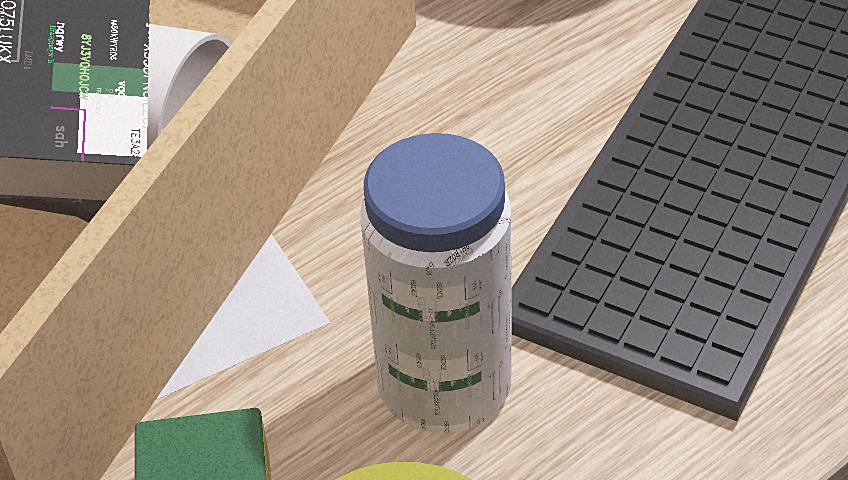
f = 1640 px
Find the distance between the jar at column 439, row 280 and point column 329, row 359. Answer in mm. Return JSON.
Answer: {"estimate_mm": 140}
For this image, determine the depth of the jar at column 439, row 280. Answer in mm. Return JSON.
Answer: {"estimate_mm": 701}
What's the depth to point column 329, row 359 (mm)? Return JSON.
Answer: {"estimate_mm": 824}
